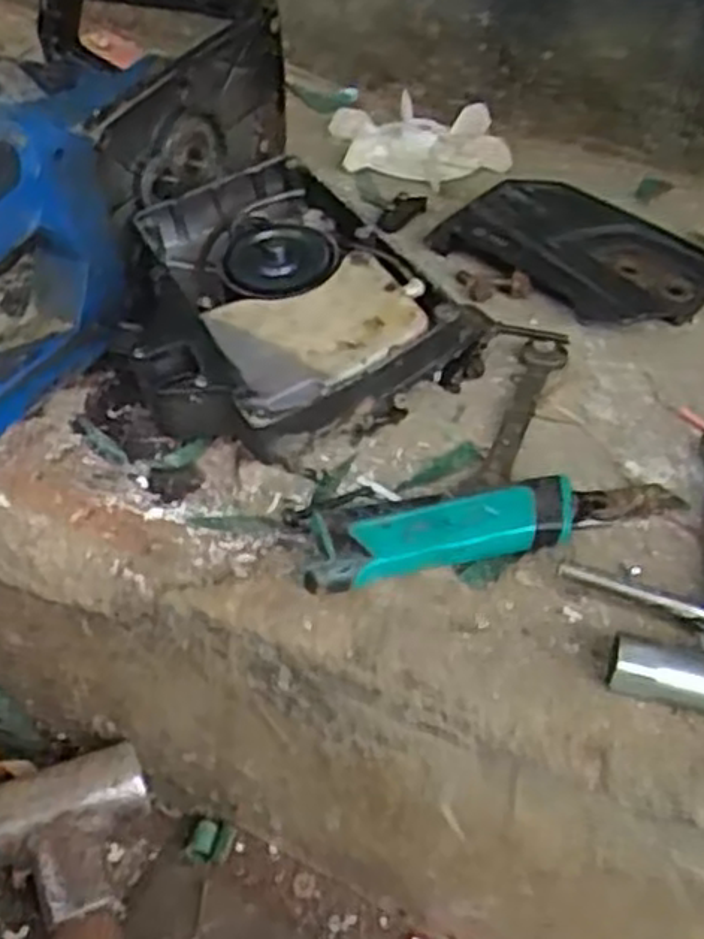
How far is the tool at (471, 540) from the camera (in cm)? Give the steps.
Edges: (311, 561), (686, 503)
True span parallel to the image plane ~ 17.0 cm
Span in the image = sqrt((686 - 311)**2 + (561 - 503)**2) = 379 px
Focal length ~ 1000 px
Depth = focal length * true span / span in the image = 1000 * 17.0 / 379 = 44.9 cm
